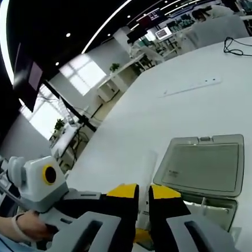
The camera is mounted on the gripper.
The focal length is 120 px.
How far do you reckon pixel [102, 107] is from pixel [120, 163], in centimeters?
463.4
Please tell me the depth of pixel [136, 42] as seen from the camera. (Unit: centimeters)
313.3
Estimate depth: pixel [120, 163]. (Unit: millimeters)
389
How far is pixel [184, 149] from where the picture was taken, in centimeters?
22.9
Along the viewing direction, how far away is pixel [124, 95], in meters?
0.945
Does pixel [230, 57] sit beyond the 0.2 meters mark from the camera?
Yes
